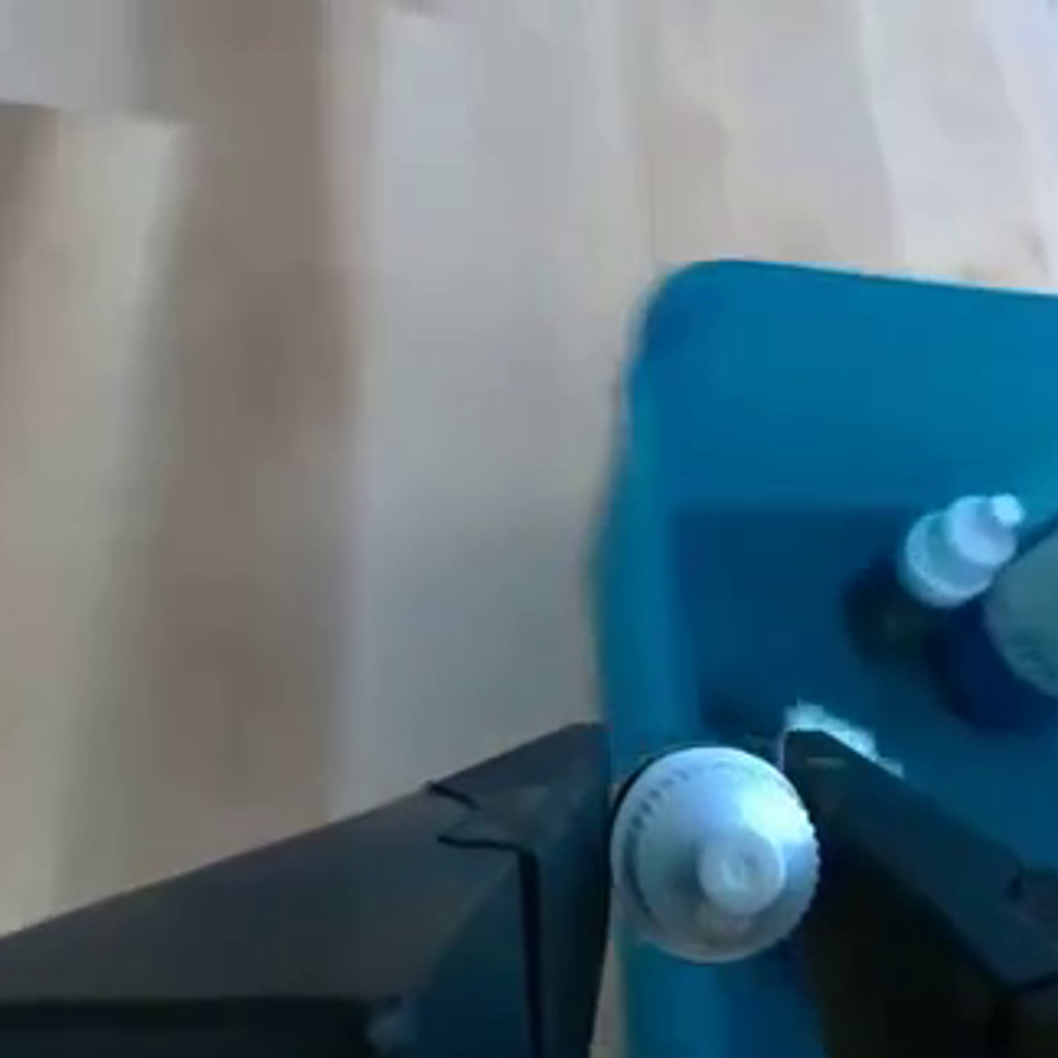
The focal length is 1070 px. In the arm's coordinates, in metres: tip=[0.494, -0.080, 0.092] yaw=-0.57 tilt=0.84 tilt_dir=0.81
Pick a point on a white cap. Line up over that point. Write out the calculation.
White cap: at (713, 850)
Where the gripper would land: (561, 923)
Gap right in the picture ≈ -0.007 m (measured parallel to the ground, though from here the point appears right of the landing spot)
Gap up in the picture ≈ -0.013 m (measured parallel to the ground, though from here the point appears above the landing spot)
Picture right, in the arm's axes = (cos(yaw), sin(yaw)) = (cos(-0.57), sin(-0.57)) = (0.842, -0.540)
Picture up, in the arm's axes = (-sin(yaw), cos(yaw)) = (0.540, 0.842)
Move = gap right · picture right + gap up · picture up = -0.007 · (0.842, -0.540) + (-0.013) · (0.540, 0.842) = (-0.013, -0.007) m
Target = tip + move = (0.494, -0.080) + (-0.013, -0.007) = (0.481, -0.087) m
Length of the move = √((-0.013)² + (-0.007)²) = 0.015 m
Lined up before the move (within 0.02 m)? 0.015 < 0.02, so yes
